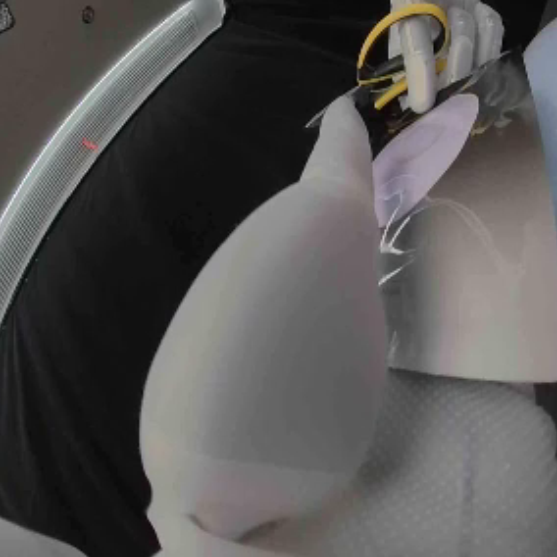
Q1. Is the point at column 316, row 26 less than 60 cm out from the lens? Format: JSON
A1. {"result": false}

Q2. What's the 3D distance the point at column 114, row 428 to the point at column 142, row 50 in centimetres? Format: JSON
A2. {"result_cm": 138.9}

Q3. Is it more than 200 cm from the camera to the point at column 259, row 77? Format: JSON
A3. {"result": false}

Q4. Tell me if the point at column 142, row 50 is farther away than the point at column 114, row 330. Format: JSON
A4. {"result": true}

